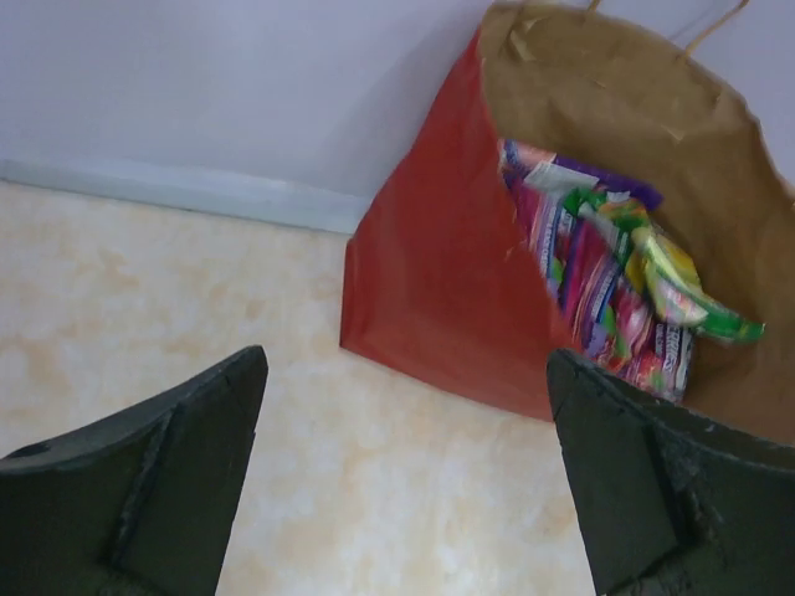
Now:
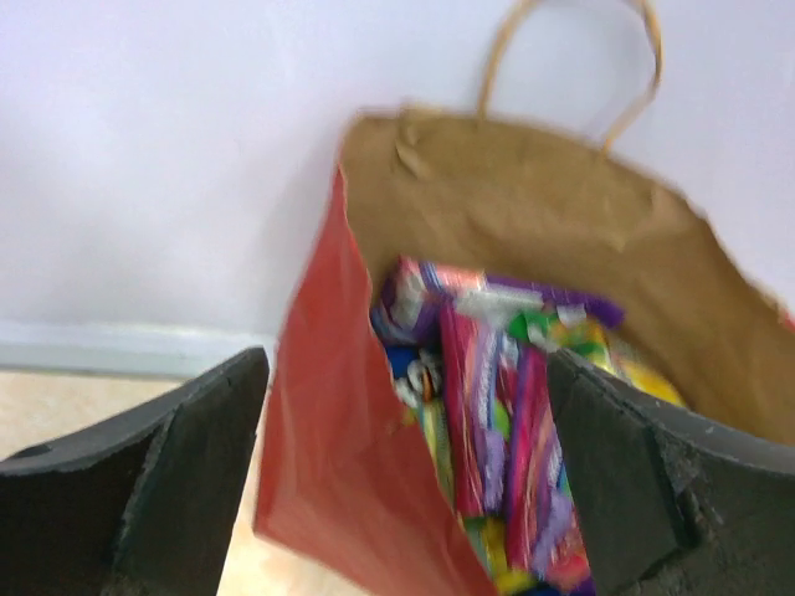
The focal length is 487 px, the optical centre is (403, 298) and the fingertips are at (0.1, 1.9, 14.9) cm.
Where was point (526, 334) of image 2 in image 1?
[577, 209]
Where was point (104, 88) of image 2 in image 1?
out of view
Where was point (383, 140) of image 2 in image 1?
[501, 27]
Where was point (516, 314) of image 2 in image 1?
[571, 192]
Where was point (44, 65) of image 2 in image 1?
out of view
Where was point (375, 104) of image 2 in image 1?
out of view
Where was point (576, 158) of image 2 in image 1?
[660, 59]
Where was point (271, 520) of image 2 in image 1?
[367, 335]
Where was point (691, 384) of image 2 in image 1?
[705, 260]
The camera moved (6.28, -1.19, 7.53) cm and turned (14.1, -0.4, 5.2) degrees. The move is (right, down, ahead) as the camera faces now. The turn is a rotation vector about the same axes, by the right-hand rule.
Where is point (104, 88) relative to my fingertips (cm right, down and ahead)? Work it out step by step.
Match in image 1: out of view, so can't triangulate
Depth: about 24.1 cm
Right of the camera: about -15.0 cm
Down from the camera: about -10.6 cm
Offset = (right, down, depth) - fingertips = (-15.0, -10.6, 24.1) - (0.1, 1.9, 14.9) = (-15.1, -12.5, 9.2) cm
If I closed now, would that point be between the fingertips? no
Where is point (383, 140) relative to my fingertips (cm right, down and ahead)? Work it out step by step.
Match in image 1: (501, 27)
Lens distortion: small
Without the rotation = (501, 27) rotated by (-14.1, 0.4, -5.2) degrees = (477, 160)
Parallax in x = 477 - 383 = 94 px
Pixels from centre = 477 - 403 = 74 px
Depth = (focal length * move right - pixels from centre * move ahead) / parallax = (487 * 6.28 - 74 * 7.53) / 94 = (3058.36 - 557.22) / 94 = 2501.14 / 94 = 26.6 cm
Right of the camera = (x - centre x) * depth / focal length = (383 - 403) * 26.6 / 487 = -1.1 cm
Down from the camera = (y - centre y) * depth / focal length = (140 - 298) * 26.6 / 487 = -8.6 cm
Offset = (right, down, depth) - fingertips = (-1.1, -8.6, 26.6) - (0.1, 1.9, 14.9) = (-1.2, -10.5, 11.7) cm
If I closed now, would that point be between the fingertips? no
